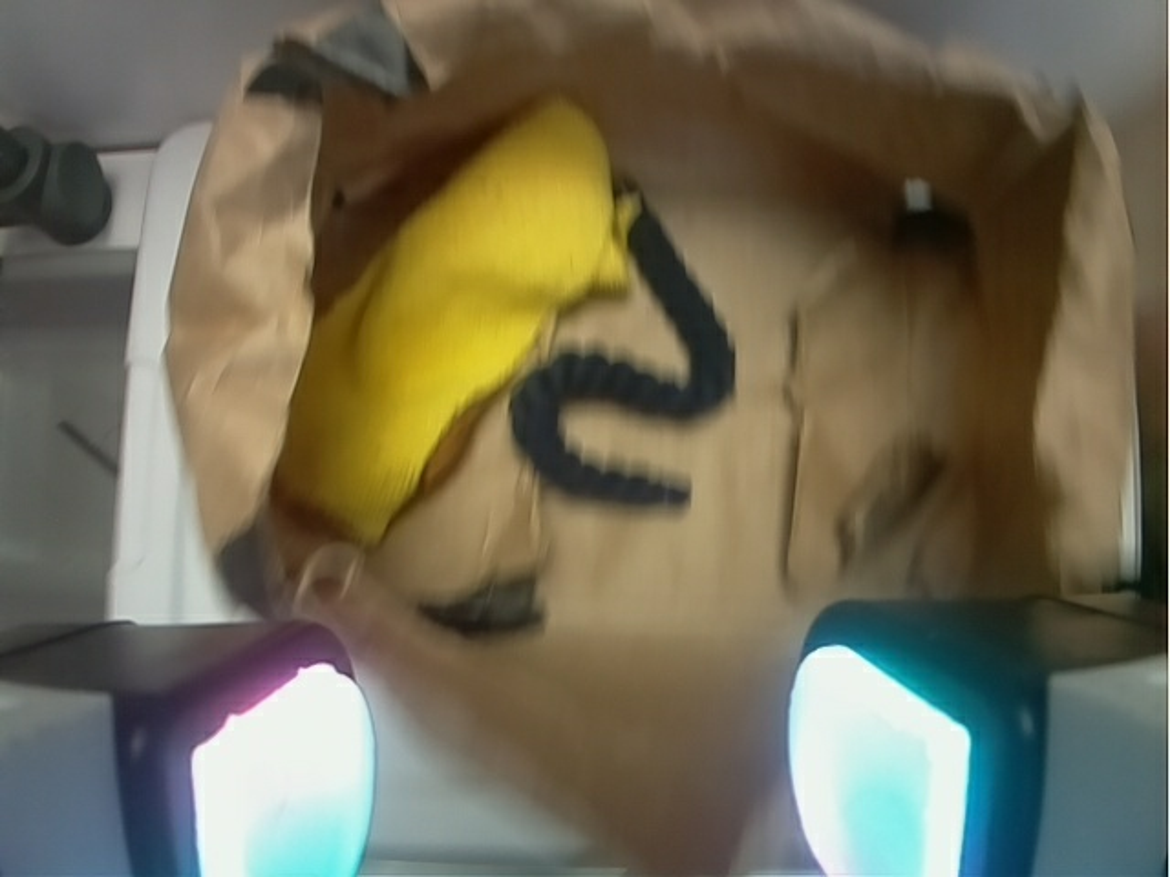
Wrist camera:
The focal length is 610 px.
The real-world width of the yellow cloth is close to seven centimetres.
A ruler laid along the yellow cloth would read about eighteen centimetres.
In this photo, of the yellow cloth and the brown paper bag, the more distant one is the yellow cloth.
